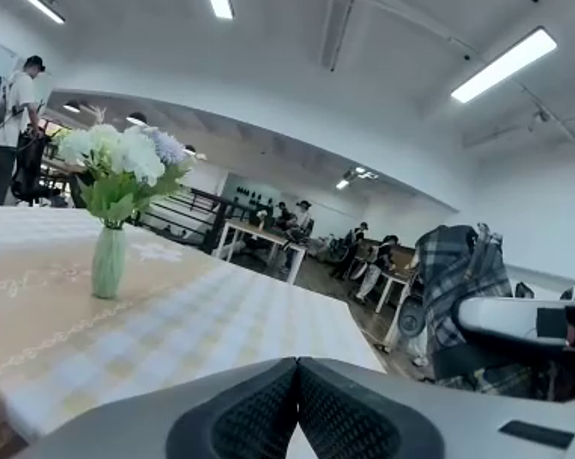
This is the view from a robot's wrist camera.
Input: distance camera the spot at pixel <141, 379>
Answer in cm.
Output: Approx. 22.4 centimeters
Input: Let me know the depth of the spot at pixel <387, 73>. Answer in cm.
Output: Approx. 299.6 centimeters
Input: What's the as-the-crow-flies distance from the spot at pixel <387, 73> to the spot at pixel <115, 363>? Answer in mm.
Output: Approx. 4160 millimeters
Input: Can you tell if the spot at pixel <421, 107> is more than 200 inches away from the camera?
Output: No
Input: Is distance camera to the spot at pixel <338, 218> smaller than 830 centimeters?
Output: Yes
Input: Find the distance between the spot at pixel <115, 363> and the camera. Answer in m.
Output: Approx. 0.229 meters
